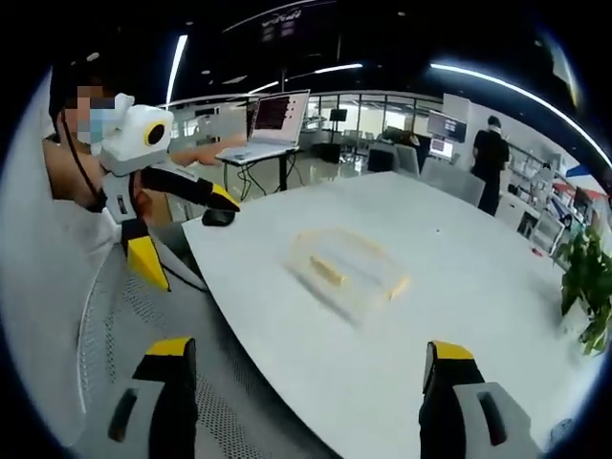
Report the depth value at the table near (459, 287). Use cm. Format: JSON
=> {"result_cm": 32.7}
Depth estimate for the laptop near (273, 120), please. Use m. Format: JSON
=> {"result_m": 0.727}
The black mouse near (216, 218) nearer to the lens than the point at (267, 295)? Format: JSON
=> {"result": false}
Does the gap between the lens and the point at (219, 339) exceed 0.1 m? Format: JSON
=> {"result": true}
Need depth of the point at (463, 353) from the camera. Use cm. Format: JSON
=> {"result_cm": 6.5}
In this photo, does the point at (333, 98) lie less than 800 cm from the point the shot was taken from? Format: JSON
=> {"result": true}
